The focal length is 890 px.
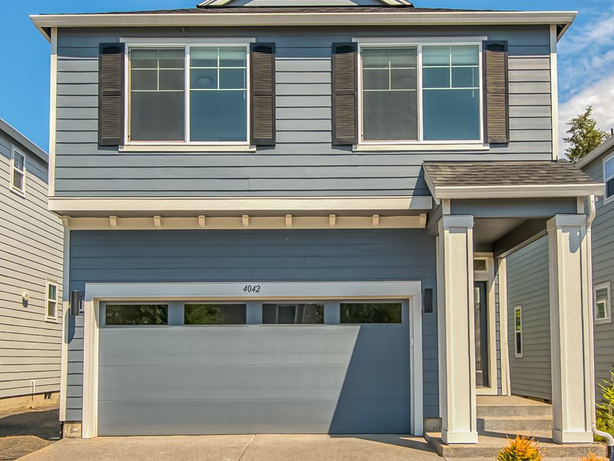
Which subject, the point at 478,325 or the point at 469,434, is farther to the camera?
the point at 478,325

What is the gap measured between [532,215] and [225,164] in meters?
4.23

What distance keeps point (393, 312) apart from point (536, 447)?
3204mm

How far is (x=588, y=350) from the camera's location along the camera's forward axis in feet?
34.9

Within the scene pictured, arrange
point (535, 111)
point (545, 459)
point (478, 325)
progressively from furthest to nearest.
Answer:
point (478, 325), point (535, 111), point (545, 459)

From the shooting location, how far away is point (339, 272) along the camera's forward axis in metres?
12.4

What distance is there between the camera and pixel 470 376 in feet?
34.9

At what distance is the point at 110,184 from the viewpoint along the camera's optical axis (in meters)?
12.4

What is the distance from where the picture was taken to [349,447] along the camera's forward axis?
1114 cm

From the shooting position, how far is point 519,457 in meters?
8.68

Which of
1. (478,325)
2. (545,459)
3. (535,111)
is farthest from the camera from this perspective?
(478,325)

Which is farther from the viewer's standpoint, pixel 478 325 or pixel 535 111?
pixel 478 325

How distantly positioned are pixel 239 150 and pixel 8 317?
1001 cm

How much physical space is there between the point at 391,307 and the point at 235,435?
2.77 metres

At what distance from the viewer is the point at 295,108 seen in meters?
12.5

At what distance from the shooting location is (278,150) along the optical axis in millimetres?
12392

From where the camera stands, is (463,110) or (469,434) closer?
(469,434)

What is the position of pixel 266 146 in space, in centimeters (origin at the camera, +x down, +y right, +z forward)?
(-117, -55, 1237)

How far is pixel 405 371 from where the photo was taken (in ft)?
40.4

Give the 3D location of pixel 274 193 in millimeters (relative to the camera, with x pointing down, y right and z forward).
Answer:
(-514, -446, 12288)

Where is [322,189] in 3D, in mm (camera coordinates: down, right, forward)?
(-574, 217, 12278)

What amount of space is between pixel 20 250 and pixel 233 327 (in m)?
10.3

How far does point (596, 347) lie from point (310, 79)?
10297 millimetres
